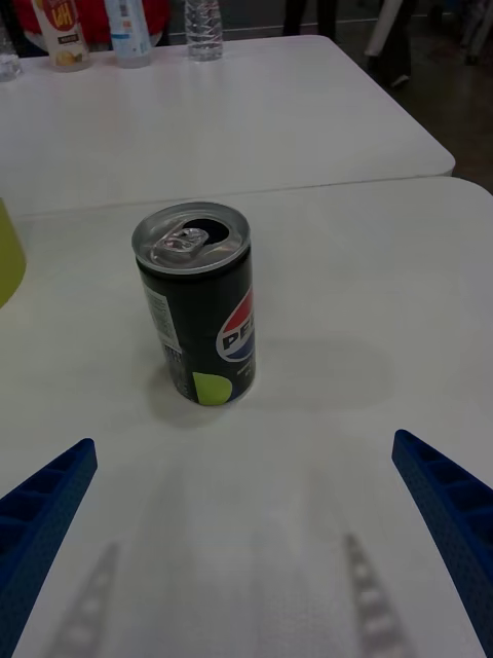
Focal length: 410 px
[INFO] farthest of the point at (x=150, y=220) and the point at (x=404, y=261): point at (x=404, y=261)
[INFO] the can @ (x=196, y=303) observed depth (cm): 17.4
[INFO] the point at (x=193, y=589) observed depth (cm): 17.4
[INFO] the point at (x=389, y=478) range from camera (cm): 20.4
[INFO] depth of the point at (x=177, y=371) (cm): 22.2
